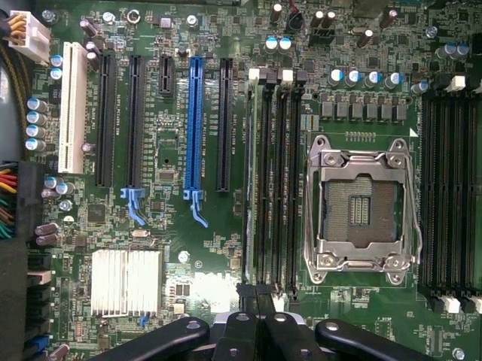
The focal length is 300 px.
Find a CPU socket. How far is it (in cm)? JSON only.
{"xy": [362, 227], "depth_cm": 20.5}
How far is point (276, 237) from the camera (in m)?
0.205
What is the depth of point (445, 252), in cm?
20.8
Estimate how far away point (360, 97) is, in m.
0.209
